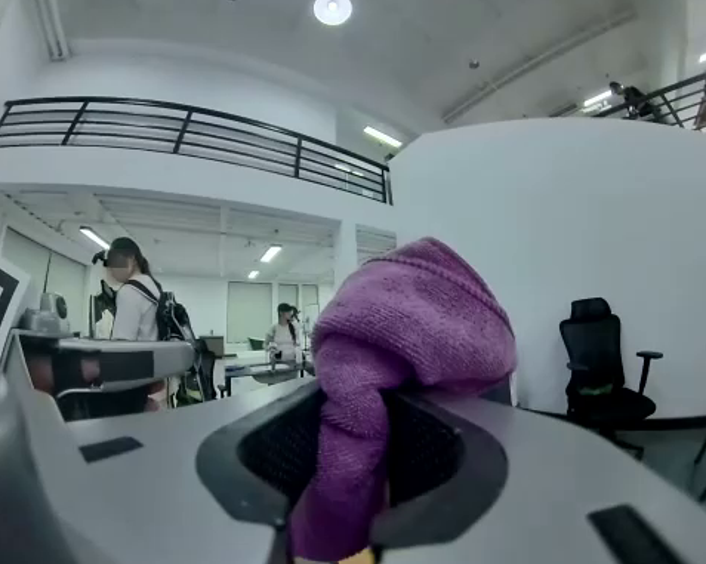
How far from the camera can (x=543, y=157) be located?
5.026ft

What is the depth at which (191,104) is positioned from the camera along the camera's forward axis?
6.780 feet

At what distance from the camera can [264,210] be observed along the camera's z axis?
95.63 inches

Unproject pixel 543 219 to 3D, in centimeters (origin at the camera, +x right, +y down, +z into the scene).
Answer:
(173.6, -54.2, 160.3)

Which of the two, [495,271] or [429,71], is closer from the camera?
[495,271]

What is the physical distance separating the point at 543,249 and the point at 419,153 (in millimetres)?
2126

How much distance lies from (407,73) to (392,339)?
19.122 ft

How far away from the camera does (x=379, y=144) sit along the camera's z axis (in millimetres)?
5147

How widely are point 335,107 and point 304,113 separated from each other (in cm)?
77.0

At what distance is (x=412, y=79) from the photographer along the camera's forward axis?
374.5 cm

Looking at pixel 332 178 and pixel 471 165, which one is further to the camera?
pixel 332 178

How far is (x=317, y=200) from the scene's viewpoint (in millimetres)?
2676

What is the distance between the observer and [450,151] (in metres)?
2.40

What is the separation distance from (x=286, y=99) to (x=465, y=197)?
3.14 metres

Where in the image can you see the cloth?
[398, 330]

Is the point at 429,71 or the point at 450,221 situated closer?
the point at 450,221

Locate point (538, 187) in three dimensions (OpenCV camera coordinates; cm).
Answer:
(173.7, -86.6, 161.6)

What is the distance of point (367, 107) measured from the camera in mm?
3505
